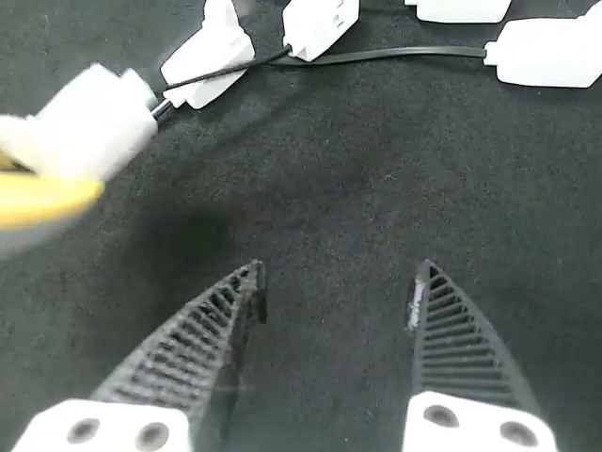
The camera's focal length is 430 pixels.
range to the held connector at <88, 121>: 152 mm.
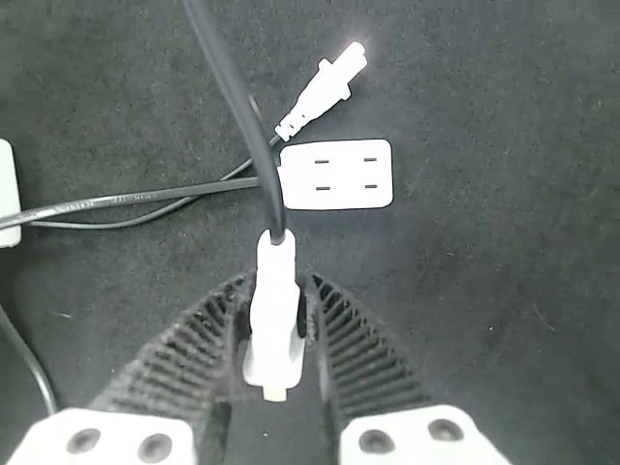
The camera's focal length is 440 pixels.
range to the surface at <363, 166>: 189 mm.
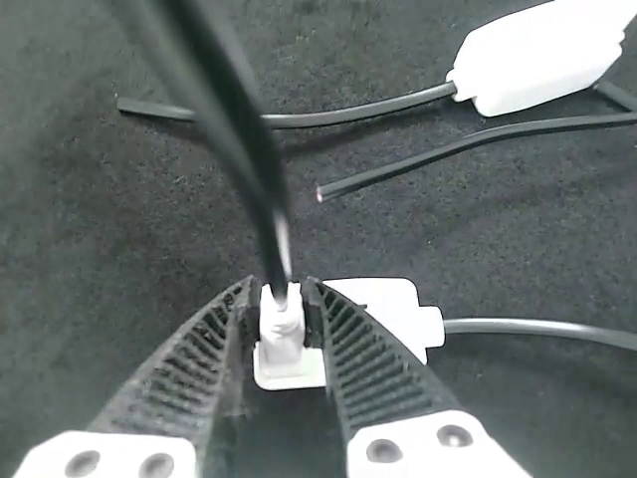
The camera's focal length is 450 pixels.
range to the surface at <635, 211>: 158 mm.
